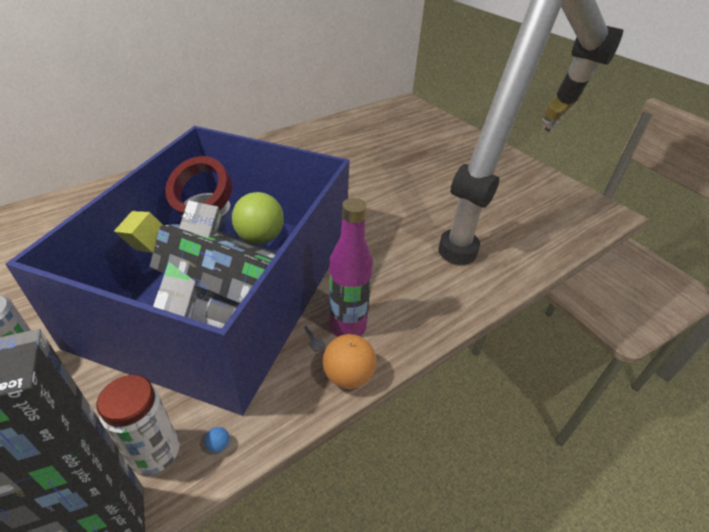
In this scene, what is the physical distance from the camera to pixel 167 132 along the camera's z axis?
103.3cm

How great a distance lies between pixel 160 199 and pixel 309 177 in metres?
0.257

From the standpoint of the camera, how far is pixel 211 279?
0.621 meters

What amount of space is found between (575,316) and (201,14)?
1109mm

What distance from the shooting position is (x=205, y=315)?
0.646 metres

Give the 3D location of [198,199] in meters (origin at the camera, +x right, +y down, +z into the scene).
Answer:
(-0.266, -0.114, 0.785)

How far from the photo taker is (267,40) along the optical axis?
105.0 cm

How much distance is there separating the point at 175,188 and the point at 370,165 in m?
0.493

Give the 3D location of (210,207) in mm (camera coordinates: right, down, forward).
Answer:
(-207, -85, 664)

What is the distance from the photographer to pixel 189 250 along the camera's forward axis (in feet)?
2.038

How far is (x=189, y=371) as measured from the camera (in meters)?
0.577

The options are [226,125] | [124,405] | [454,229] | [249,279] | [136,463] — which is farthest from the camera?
[226,125]

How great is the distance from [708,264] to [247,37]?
215.3 centimetres

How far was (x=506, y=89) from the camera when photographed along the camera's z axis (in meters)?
0.687

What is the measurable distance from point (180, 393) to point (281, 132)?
76.6 cm

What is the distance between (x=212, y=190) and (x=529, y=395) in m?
1.204

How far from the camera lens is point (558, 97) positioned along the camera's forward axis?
0.901 metres

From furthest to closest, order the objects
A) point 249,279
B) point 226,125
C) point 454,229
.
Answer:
point 226,125
point 454,229
point 249,279

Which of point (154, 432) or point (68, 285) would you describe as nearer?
point (154, 432)

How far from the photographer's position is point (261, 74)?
1.090 metres

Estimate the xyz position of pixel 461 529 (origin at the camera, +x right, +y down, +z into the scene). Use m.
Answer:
(0.282, 0.696, 1.218)

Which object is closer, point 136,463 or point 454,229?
point 136,463
